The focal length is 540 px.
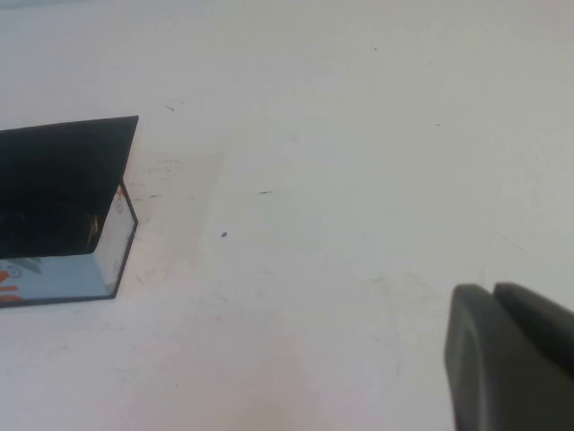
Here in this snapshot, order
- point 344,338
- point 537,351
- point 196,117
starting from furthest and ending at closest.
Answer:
point 196,117 > point 344,338 > point 537,351

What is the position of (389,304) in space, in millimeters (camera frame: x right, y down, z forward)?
(54, 40, 284)

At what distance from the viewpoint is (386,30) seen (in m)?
0.553

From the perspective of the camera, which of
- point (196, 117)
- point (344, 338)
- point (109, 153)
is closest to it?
point (344, 338)

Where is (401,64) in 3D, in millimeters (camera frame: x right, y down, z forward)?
(104, -146, 492)

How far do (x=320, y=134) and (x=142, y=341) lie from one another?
0.701 feet

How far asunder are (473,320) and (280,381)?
169 mm

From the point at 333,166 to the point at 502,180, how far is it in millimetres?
111

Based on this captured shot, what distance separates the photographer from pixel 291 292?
299 millimetres

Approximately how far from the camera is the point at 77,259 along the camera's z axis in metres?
0.296

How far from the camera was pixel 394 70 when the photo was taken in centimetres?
48.4

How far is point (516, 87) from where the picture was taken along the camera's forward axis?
0.434m

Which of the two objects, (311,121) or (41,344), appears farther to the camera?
(311,121)

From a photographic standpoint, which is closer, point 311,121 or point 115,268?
point 115,268

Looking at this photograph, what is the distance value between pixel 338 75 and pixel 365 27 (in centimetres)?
10.9

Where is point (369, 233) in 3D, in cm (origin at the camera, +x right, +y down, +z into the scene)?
(5.1, 0.4, 32.8)

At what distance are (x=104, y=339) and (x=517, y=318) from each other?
0.792 feet

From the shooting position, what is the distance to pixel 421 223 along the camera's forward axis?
329 millimetres

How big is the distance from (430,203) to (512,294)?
0.780ft

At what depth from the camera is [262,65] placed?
525 millimetres

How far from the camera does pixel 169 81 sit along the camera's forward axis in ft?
1.714

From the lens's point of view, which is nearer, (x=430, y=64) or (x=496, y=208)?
(x=496, y=208)

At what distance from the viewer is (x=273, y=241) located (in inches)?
13.12
